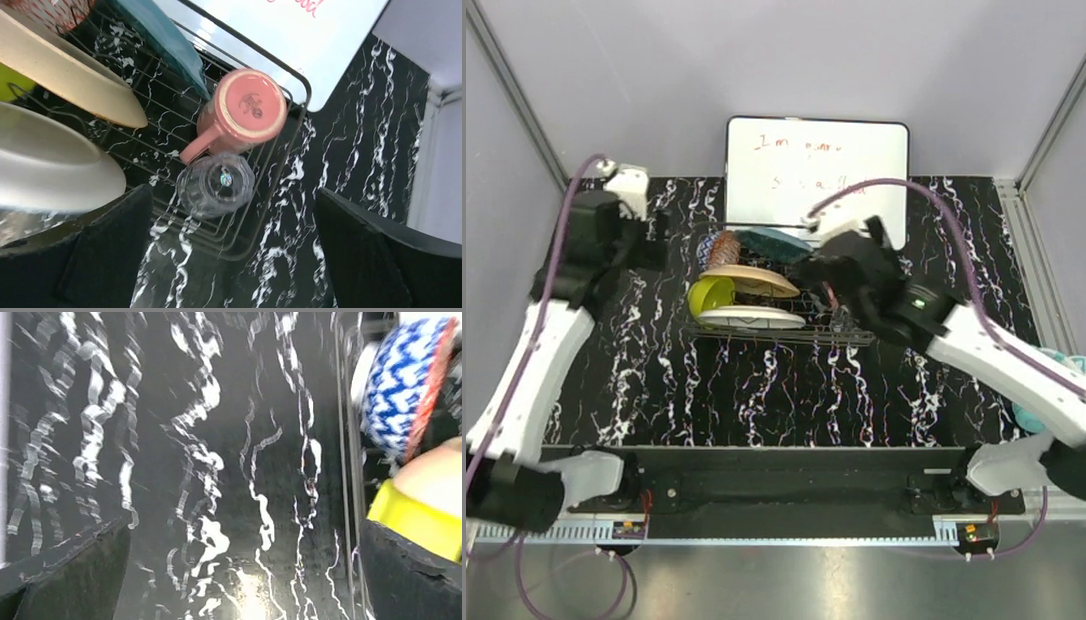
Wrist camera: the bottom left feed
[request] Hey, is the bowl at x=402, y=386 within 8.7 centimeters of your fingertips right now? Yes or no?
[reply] No
